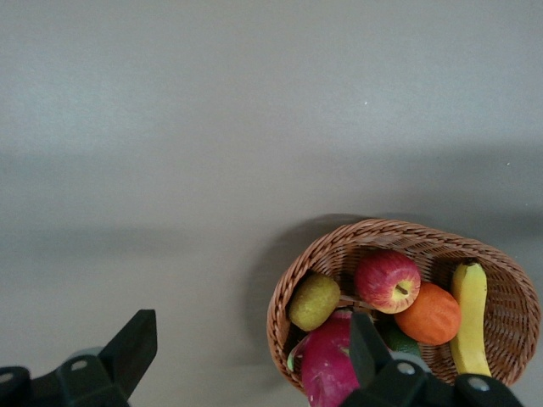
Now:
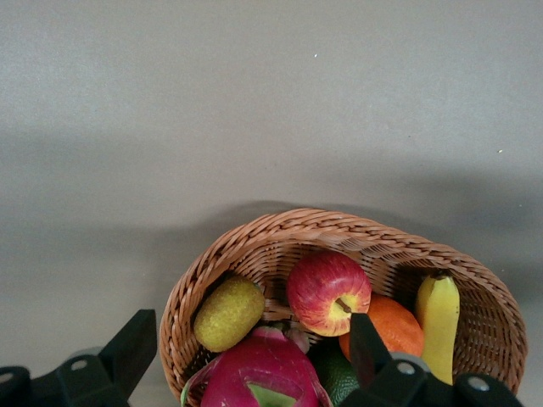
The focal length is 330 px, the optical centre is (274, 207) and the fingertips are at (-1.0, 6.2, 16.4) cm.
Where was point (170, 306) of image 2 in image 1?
[276, 298]
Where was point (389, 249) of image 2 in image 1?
[431, 245]
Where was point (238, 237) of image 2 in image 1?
[324, 244]
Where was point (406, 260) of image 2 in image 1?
[442, 253]
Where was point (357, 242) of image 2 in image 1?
[406, 242]
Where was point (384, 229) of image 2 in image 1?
[428, 230]
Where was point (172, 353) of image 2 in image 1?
[276, 333]
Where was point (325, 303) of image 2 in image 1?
[390, 287]
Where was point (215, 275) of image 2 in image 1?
[304, 273]
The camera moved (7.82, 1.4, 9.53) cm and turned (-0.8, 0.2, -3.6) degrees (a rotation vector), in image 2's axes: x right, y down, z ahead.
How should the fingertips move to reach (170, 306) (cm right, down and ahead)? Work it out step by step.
Same point in image 1: (276, 298)
Lens distortion: small
With the camera's turn undone = (276, 298) rotated by (0.8, -0.2, 3.6) degrees = (269, 293)
Parallax in x = 269 - 170 = 99 px
Pixels from centre = 269 - 274 = -5 px
Depth = (focal length × move right - pixels from centre × move ahead) / parallax = (330 × 7.82 - (-5) × 9.53) / 99 = (2580.6 - (-47.65)) / 99 = 2628.25 / 99 = 26.5 cm
Right of the camera = (x - centre x) × depth / focal length = (170 - 274) × 26.5 / 330 = -8.4 cm
Down from the camera = (y - centre y) × depth / focal length = (306 - 207) × 26.5 / 330 = 8.0 cm
From the fingertips = (right, down, depth) - fingertips = (-8.4, 8.0, 26.5) - (-1.0, 6.2, 16.4) = (-7.4, 1.8, 10.1) cm
Between the fingers? no
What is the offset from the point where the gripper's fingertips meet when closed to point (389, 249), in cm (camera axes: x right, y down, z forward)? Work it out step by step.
Same point in image 1: (431, 245)
Lens distortion: small
With the camera's turn undone = (431, 245) rotated by (0.8, -0.2, 3.6) degrees = (427, 250)
Parallax in x = 427 - 389 = 38 px
Pixels from centre = 427 - 274 = 153 px
Depth = (focal length × move right - pixels from centre × move ahead) / parallax = (330 × 7.82 - 153 × 9.53) / 38 = (2580.6 - 1458.09) / 38 = 1122.51 / 38 = 29.5 cm
Right of the camera = (x - centre x) × depth / focal length = (389 - 274) × 29.5 / 330 = 10.3 cm
Down from the camera = (y - centre y) × depth / focal length = (249 - 207) × 29.5 / 330 = 3.8 cm
From the fingertips = (right, down, depth) - fingertips = (10.3, 3.8, 29.5) - (-1.0, 6.2, 16.4) = (11.3, -2.4, 13.1) cm
Between the fingers? no
